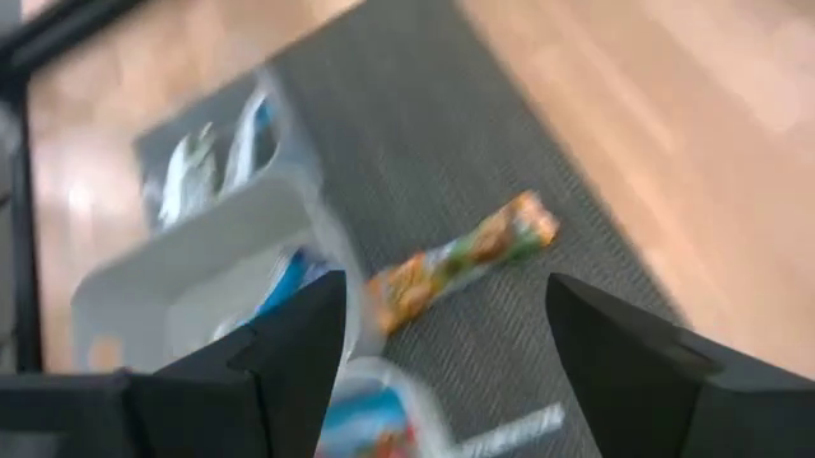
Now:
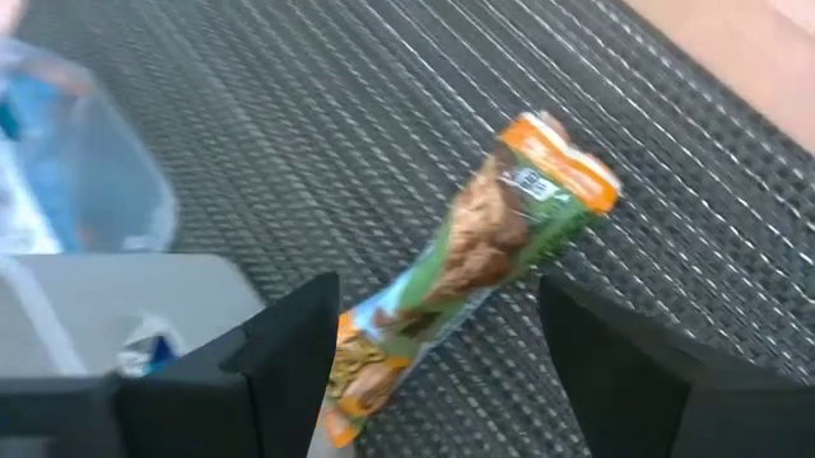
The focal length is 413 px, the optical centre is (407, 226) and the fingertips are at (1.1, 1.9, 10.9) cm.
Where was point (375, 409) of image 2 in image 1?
[412, 313]
